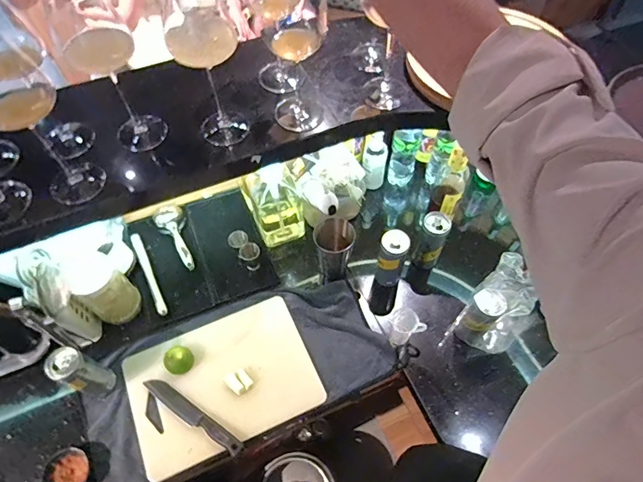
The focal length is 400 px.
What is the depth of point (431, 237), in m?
0.837
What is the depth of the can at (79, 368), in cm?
72.5
